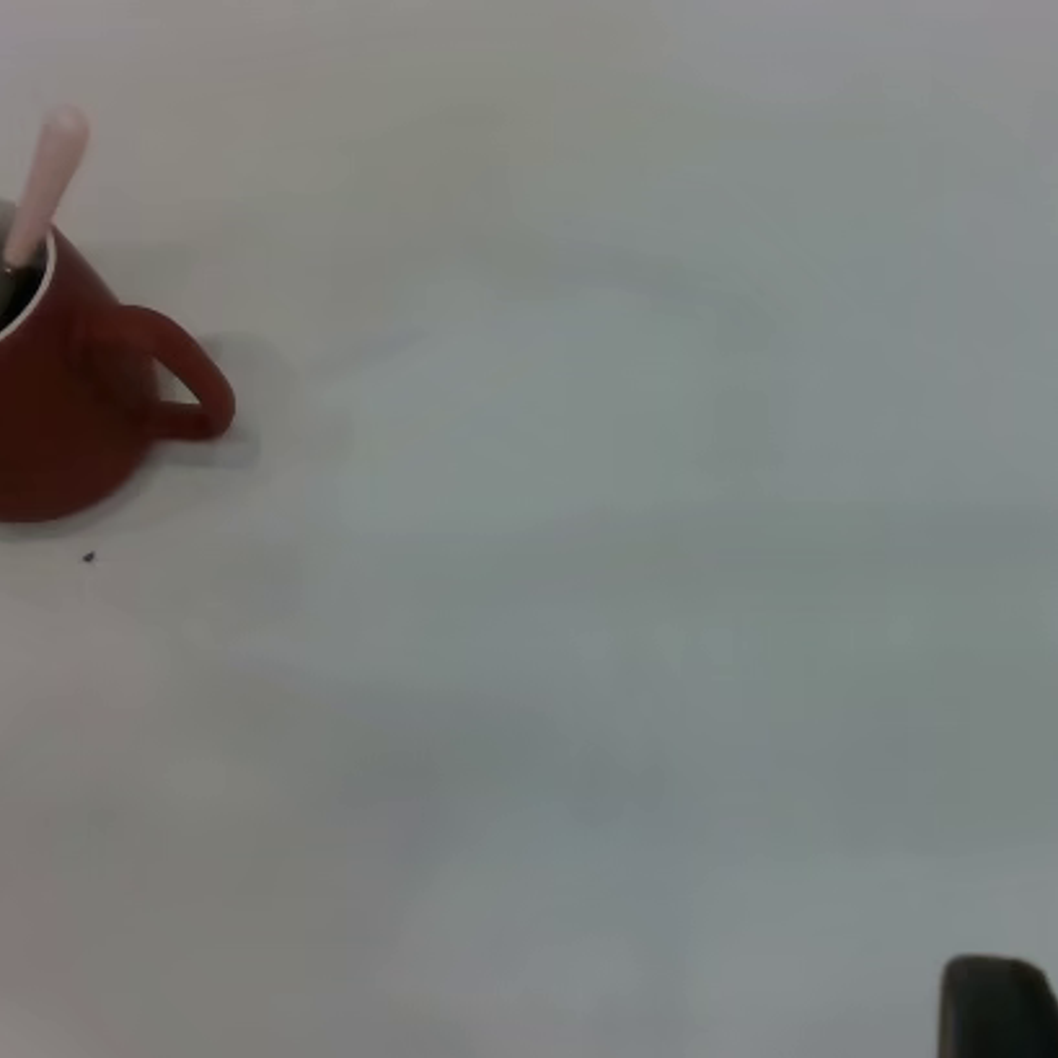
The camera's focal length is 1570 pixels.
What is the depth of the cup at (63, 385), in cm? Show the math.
Physical size: about 10.1 cm
Edge pixels: (63, 236), (63, 516)
Apparent size = 516 - 236 = 280 px
Distance = focal length * physical size / apparent size = 1570 * 10.1 / 280 = 56.6 cm
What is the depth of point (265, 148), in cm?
66.7
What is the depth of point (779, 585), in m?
0.550
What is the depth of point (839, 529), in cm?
56.1
